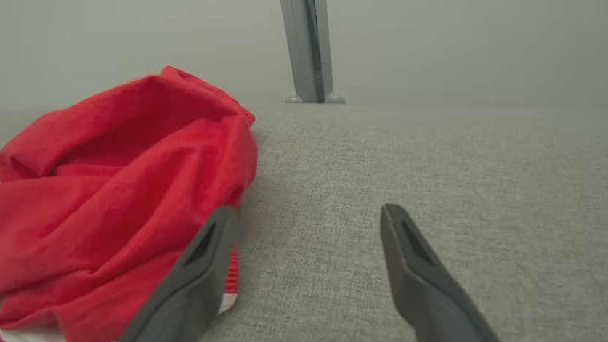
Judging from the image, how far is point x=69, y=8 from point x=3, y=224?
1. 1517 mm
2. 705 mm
2.
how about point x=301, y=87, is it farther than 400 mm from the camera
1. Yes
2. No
1.
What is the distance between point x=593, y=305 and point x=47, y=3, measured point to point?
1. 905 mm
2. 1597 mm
1.
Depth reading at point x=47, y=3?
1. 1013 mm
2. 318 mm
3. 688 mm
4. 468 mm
3.
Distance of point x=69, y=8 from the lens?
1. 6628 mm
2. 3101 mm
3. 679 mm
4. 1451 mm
3.
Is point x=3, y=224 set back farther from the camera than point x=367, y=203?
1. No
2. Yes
1.
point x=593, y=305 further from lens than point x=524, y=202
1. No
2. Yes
1.
